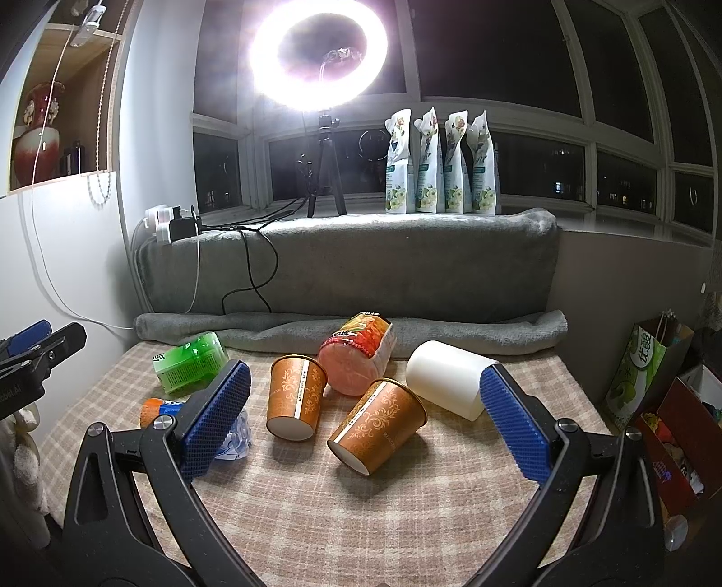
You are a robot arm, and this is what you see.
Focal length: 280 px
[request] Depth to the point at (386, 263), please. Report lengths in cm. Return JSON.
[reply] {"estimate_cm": 42.1}
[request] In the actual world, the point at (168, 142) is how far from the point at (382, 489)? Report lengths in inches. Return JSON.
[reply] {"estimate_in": 35.5}
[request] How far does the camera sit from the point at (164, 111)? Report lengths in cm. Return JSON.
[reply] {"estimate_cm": 51.6}
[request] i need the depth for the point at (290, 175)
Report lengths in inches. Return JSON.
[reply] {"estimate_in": 46.2}
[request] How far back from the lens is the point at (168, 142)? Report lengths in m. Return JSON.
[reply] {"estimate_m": 0.570}
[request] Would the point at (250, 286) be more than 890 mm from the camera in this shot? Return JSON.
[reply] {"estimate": false}
